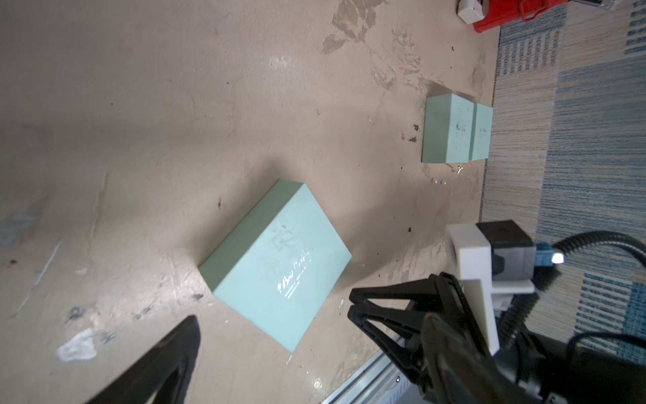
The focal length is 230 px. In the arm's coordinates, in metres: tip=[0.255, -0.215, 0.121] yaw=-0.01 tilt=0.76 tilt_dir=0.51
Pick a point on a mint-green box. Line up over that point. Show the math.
Mint-green box: pixel (449, 110)
Spot straight below the gripper: (248, 270)
Gap right in the picture ~ 0.291 m
Gap up in the picture ~ 0.133 m
Picture right, in the arm's axes = (cos(yaw), sin(yaw)) = (cos(-0.01), sin(-0.01)) = (1.000, -0.010)
Picture up, in the arm's axes = (-sin(yaw), cos(yaw)) = (0.010, 1.000)
Move = gap right * picture right + gap up * picture up = 0.291 * (1.000, -0.010) + 0.133 * (0.010, 1.000) = (0.292, 0.130) m
Target = tip + move = (0.255, -0.215) + (0.292, 0.130) = (0.547, -0.085) m
Distance to move = sqrt(0.292**2 + 0.130**2) = 0.320 m
Lined up before the move (within 0.02 m)? 0.320 >= 0.02, so no
